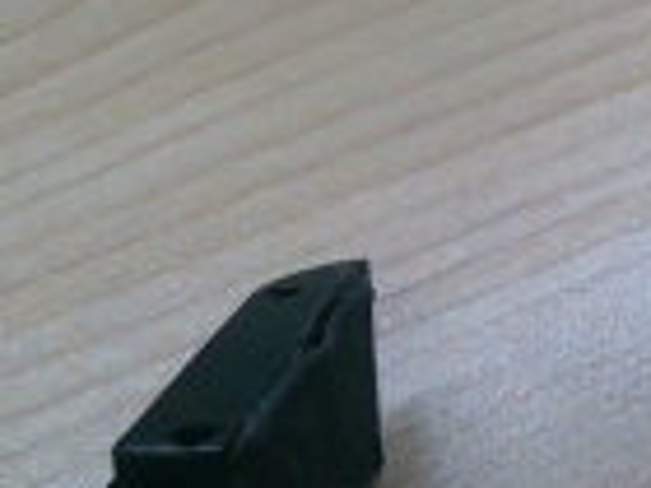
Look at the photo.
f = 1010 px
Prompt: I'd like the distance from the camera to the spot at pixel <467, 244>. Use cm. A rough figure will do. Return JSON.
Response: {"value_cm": 12}

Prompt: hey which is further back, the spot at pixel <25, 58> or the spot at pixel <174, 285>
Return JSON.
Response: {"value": "spot at pixel <25, 58>"}

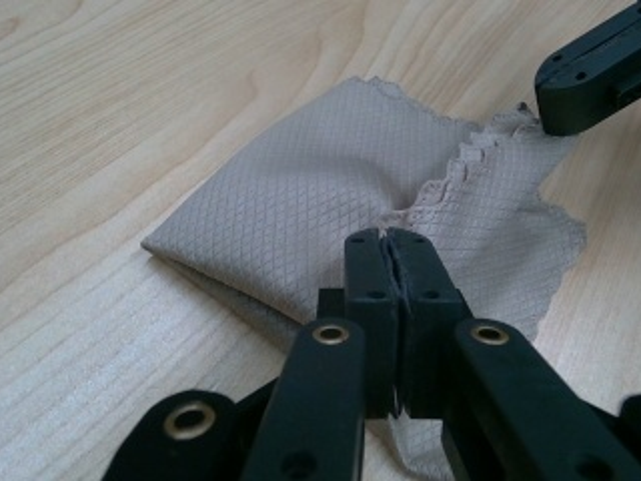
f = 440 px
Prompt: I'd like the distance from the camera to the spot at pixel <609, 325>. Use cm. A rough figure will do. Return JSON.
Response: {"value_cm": 16}

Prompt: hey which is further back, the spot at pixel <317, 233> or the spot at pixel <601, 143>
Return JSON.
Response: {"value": "spot at pixel <601, 143>"}

